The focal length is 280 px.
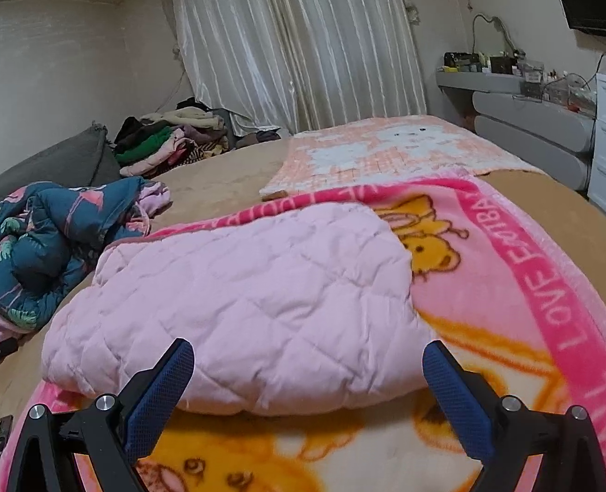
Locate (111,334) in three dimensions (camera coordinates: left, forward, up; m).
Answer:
(0.217, 0.256, -0.096)

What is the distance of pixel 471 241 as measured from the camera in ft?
1.25

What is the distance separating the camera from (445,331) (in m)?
0.27

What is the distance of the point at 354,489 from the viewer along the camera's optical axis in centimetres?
16.5

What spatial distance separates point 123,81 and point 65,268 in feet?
8.17

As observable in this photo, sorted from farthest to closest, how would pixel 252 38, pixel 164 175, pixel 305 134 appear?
pixel 252 38
pixel 164 175
pixel 305 134

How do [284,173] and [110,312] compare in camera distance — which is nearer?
[110,312]

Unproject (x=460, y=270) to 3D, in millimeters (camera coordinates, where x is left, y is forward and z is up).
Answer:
(-215, 345, -31)

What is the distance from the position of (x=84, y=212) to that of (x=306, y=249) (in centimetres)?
77.7

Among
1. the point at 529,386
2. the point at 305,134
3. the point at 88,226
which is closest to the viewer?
the point at 529,386

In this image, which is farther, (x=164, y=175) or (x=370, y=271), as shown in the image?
(x=164, y=175)

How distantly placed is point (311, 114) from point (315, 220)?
7.665ft

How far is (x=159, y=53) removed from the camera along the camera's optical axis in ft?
6.97

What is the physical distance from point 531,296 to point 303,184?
63.0 cm

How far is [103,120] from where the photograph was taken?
1.86 metres

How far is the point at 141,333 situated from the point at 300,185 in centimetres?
60.4

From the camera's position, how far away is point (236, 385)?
0.21 metres

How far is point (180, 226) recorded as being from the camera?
0.73m

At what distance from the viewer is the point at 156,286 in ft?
1.00

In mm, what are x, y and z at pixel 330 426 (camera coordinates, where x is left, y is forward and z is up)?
(-25, 224, -167)

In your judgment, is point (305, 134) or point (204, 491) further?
point (305, 134)

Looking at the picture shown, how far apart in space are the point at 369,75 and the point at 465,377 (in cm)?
274.7

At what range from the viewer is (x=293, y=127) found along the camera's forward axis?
2.44 meters
